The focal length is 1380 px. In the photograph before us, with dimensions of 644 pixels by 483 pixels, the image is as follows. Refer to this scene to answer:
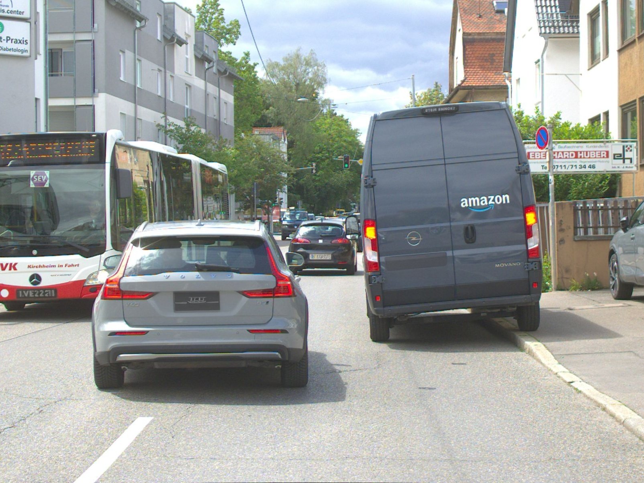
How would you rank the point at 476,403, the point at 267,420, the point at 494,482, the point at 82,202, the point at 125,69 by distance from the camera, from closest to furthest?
1. the point at 494,482
2. the point at 267,420
3. the point at 476,403
4. the point at 82,202
5. the point at 125,69

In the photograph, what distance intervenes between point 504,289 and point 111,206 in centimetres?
896

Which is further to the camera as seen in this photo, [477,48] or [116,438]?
[477,48]

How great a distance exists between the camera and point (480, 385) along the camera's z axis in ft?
41.3

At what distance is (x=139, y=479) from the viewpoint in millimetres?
7960

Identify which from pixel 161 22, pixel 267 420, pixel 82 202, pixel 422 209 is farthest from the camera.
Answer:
pixel 161 22

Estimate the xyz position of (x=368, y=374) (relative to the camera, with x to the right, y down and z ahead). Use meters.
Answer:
(0.45, 1.28, 13.34)

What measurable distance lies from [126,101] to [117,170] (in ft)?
136

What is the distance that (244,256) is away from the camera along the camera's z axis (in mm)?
12803

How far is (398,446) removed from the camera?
360 inches

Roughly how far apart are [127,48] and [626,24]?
3366 cm

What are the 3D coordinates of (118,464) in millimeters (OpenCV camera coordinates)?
(-1250, 1362, 8472)

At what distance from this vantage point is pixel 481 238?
1568 cm

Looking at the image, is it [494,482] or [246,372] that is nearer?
[494,482]

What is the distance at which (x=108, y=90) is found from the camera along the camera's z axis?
61180 mm

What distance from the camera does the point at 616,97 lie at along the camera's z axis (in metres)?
35.2

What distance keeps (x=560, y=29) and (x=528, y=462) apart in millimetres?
37531

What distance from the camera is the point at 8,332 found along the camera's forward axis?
62.7 feet

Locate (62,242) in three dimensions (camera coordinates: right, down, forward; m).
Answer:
(-4.13, 0.02, 21.87)

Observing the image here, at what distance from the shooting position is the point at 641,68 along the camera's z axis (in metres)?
32.3

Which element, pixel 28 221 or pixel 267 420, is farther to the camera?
pixel 28 221

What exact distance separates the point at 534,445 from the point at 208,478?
2.52 metres

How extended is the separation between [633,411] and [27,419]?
181 inches
